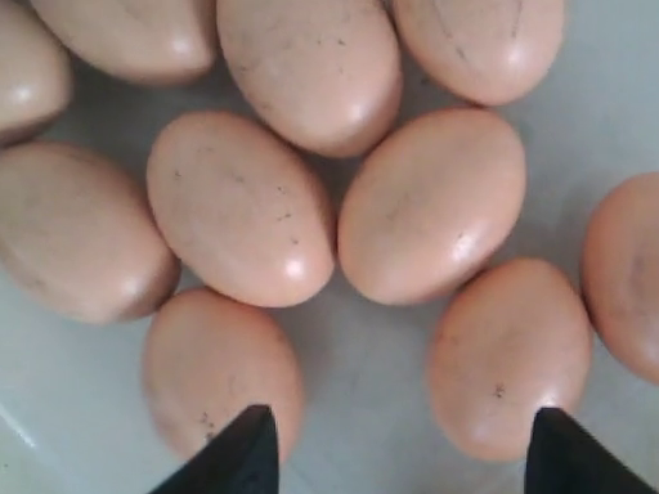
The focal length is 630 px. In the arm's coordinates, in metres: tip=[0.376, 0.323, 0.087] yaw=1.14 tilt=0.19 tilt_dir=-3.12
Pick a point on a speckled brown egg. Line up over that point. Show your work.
Speckled brown egg: at (219, 356)
Spot straight below the gripper: (419, 372)
Error right in the picture ≈ -0.051 m
Error up in the picture ≈ 0.003 m
Picture right, in the arm's axes = (cos(yaw), sin(yaw)) = (cos(1.14), sin(1.14)) = (0.418, 0.909)
Picture up, in the arm's axes = (-sin(yaw), cos(yaw)) = (-0.909, 0.418)
Move = error right × picture right + error up × picture up = -0.051 × (0.418, 0.909) + 0.003 × (-0.909, 0.418) = (-0.024, -0.045) m
Target = tip + move = (0.376, 0.323) + (-0.024, -0.045) = (0.352, 0.278) m
Distance to move = √((-0.024)² + (-0.045)²) = 0.051 m
Already lined up (within 0.02 m)? 0.051 ≥ 0.02, so no
